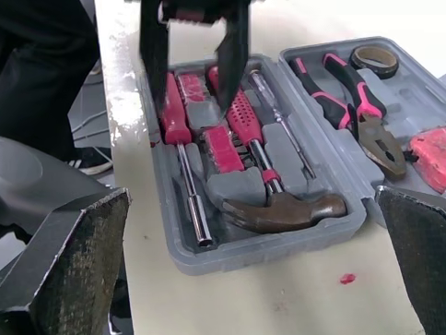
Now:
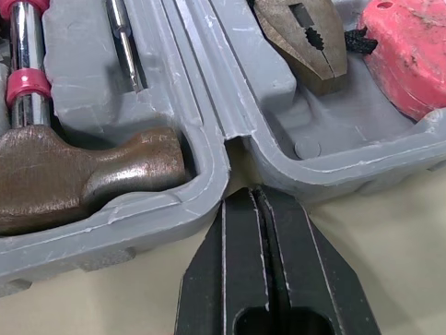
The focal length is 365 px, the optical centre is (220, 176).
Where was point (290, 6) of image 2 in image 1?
[376, 141]
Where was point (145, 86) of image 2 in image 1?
[315, 177]
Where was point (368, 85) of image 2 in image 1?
[416, 176]
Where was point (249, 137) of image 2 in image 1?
[369, 198]
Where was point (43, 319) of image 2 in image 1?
[288, 272]
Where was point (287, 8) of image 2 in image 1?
[374, 142]
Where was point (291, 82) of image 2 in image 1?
[382, 176]
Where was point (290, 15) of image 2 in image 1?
[376, 145]
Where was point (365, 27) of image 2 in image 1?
[412, 149]
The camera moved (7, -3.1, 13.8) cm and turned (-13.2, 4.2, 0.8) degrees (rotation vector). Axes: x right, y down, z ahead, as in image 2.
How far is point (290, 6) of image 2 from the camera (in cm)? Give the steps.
In image 1: (376, 141)
Lens distortion: small
Corrected for the turn = (376, 141) rotated by (13.2, -4.2, -0.8) degrees = (351, 53)
Disparity in x = 351 - 290 = 61 px
Pixels from centre = 351 - 220 = 131 px
Depth = (focal length * move right - pixels from centre * move ahead) / disparity = (365 * 7 - 131 * 13.8) / 61 = (2555 - 1807.8) / 61 = 747.2 / 61 = 12.2 cm
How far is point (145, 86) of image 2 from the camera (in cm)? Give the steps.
In image 1: (315, 177)
Lens distortion: small
Corrected for the turn = (315, 177) rotated by (13.2, -4.2, -0.8) degrees = (288, 91)
Disparity in x = 288 - 145 = 143 px
Pixels from centre = 288 - 220 = 68 px
Depth = (focal length * move right - pixels from centre * move ahead) / disparity = (365 * 7 - 68 * 13.8) / 143 = (2555 - 938.4) / 143 = 1616.6 / 143 = 11.3 cm
